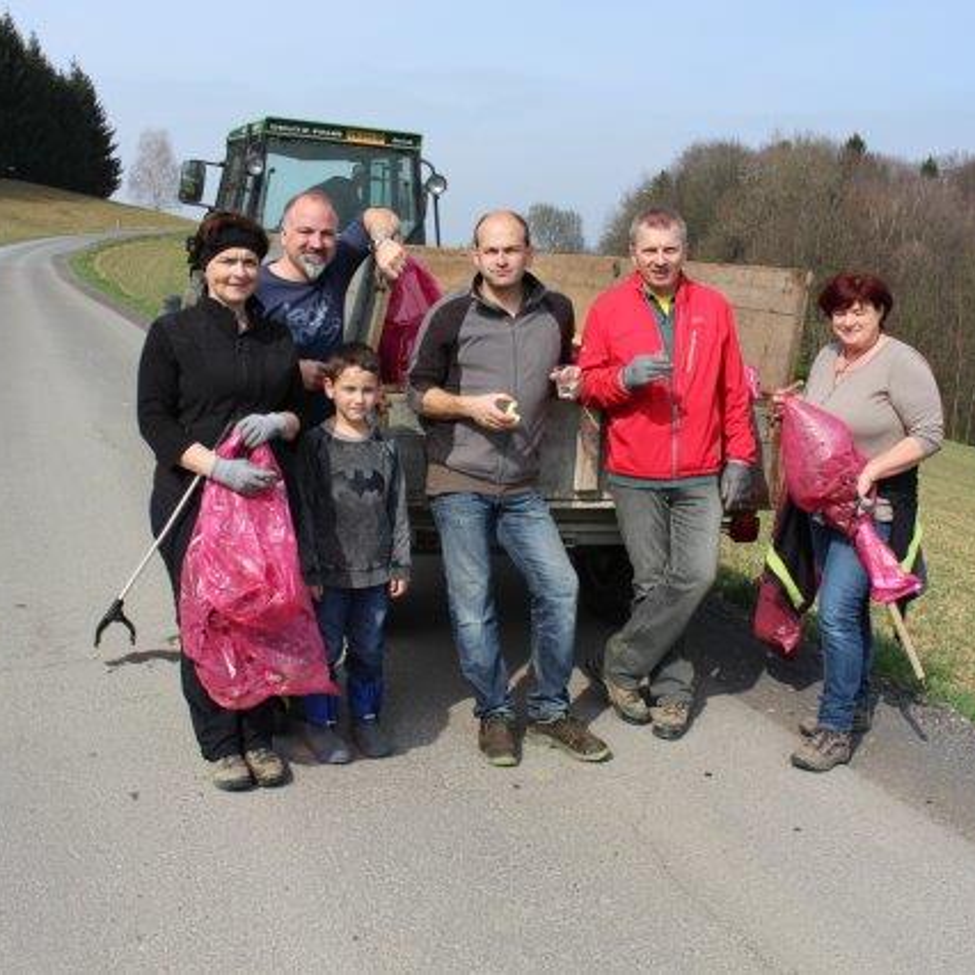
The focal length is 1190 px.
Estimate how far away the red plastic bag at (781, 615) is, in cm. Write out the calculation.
Endpoints: (764, 574), (791, 657)
Actual size ~ 35.1 cm
Size in pixels = sqrt((791 - 764)**2 + (657 - 574)**2) = 87 px
Depth = focal length * actual size / size in pixels = 1190 * 35.1 / 87 = 480.1 cm
